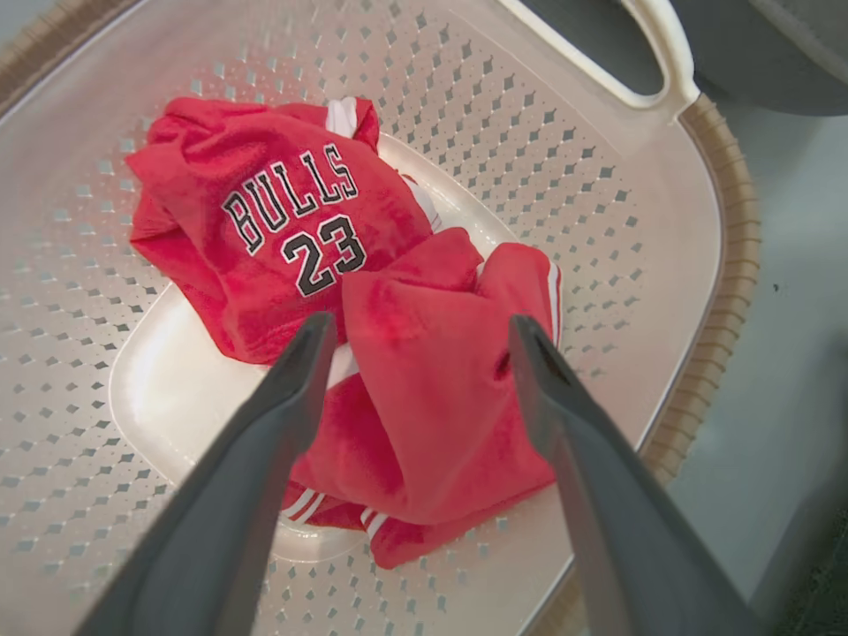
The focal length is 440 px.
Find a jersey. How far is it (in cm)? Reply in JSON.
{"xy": [277, 210], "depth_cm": 18.1}
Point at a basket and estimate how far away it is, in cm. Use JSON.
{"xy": [14, 453], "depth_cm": 15.8}
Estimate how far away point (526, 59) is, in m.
0.193
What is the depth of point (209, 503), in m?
0.062
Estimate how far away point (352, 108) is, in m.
0.234
